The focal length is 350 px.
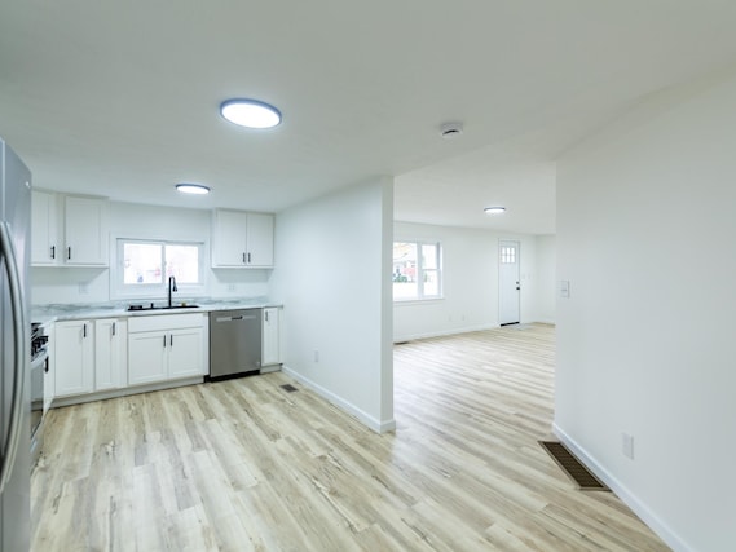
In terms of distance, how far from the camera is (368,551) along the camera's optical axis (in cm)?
172

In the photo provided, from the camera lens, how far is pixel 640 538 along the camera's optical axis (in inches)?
67.5

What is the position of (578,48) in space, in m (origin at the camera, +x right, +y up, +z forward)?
(0.80, 0.86, 1.28)

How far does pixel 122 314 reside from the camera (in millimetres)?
3859

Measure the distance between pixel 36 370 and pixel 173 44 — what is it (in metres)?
2.59

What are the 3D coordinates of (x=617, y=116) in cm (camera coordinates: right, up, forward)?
(153, 97, 206)

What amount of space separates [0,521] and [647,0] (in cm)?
261

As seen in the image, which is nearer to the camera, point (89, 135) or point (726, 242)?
point (726, 242)

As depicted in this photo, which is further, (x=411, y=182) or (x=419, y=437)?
(x=411, y=182)

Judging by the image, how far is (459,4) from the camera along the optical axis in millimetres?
1086

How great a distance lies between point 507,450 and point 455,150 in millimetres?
2284

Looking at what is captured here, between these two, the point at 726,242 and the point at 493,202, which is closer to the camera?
the point at 726,242

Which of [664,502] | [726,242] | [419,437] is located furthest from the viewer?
[419,437]

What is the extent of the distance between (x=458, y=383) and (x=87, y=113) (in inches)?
164

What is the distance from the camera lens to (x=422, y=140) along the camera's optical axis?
2217 millimetres

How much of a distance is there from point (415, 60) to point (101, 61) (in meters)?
1.26

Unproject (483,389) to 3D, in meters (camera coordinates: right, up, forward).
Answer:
(1.35, -1.33, 4.00)

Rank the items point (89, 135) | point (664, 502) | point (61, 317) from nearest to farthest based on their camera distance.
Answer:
point (664, 502) → point (89, 135) → point (61, 317)

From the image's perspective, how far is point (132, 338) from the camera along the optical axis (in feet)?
12.9

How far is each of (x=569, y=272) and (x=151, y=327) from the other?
14.1ft

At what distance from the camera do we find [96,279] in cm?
429

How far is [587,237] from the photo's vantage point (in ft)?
7.89

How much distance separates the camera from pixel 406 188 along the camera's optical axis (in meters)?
4.00
